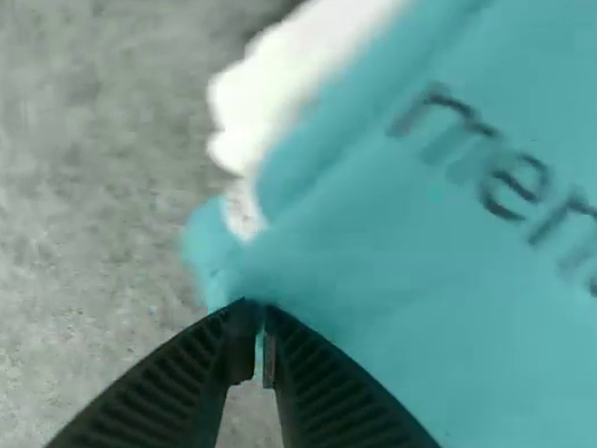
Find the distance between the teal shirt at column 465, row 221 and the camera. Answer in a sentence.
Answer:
The distance from the camera to the teal shirt at column 465, row 221 is 4.9 inches.
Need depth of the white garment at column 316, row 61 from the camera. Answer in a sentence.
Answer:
The white garment at column 316, row 61 appears at a camera distance of 4.6 inches.
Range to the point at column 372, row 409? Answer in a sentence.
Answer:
The camera depth at the point at column 372, row 409 is 3.7 inches.
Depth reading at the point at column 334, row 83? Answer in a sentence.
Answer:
The point at column 334, row 83 lies at roughly 4.6 inches from the camera.
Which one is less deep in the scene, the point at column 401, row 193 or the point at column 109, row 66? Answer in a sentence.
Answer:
Looking at the point at column 401, row 193 and the point at column 109, row 66, what sits nearer the lens is the point at column 401, row 193.
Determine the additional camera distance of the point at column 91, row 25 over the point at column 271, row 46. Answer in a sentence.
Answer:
The depth offset of the point at column 91, row 25 relative to the point at column 271, row 46 is 1.1 inches.
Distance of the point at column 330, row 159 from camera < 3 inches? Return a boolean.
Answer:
False
